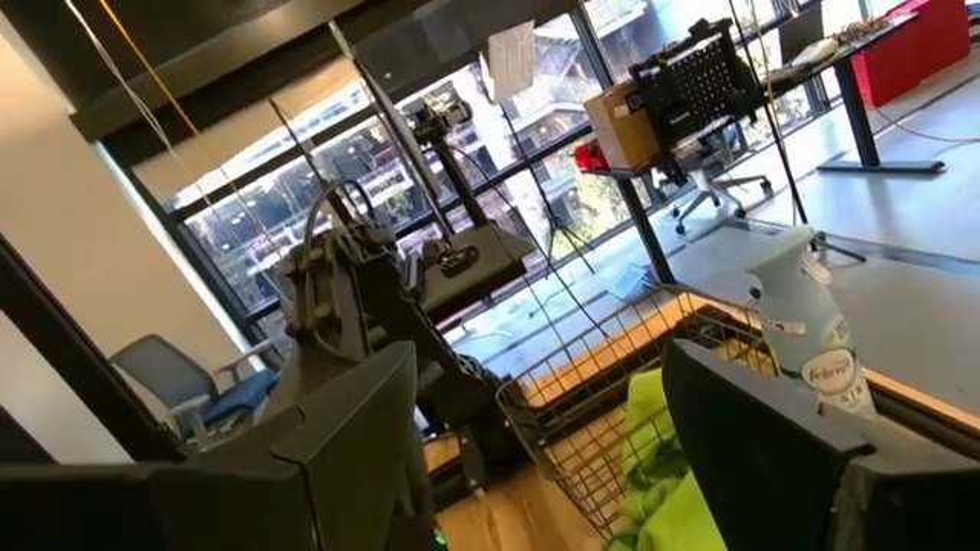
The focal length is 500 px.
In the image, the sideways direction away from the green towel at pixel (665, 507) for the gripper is left.
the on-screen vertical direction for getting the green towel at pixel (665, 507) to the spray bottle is up
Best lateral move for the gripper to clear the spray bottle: left.
